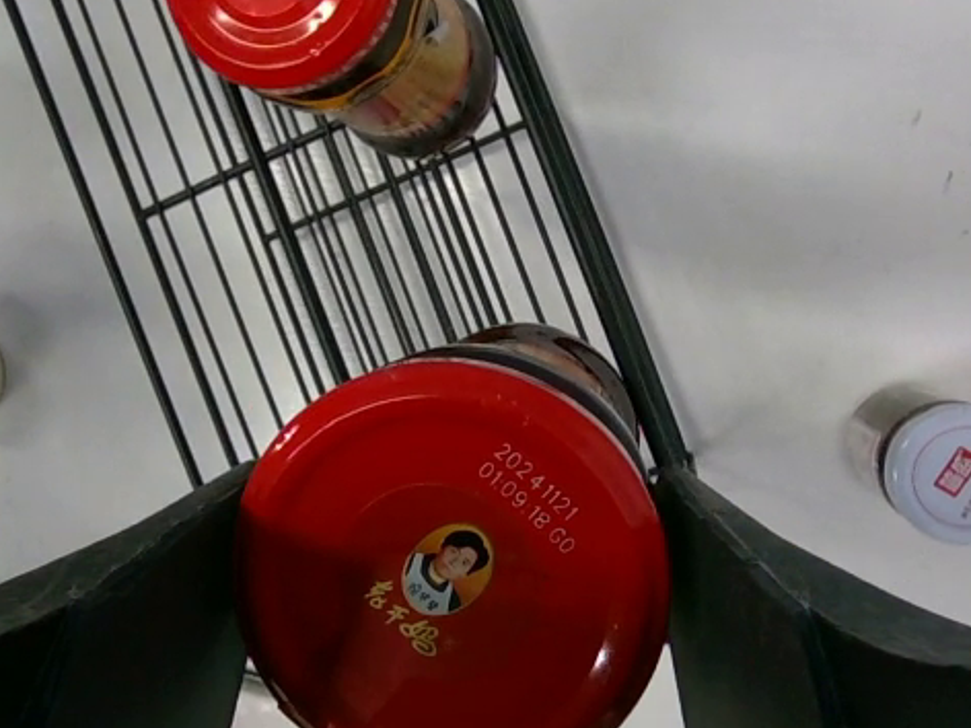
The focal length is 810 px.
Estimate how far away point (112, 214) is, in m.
0.524
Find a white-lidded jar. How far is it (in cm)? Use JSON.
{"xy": [953, 465], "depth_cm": 34.9}
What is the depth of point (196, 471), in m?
0.512
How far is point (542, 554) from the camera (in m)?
0.113
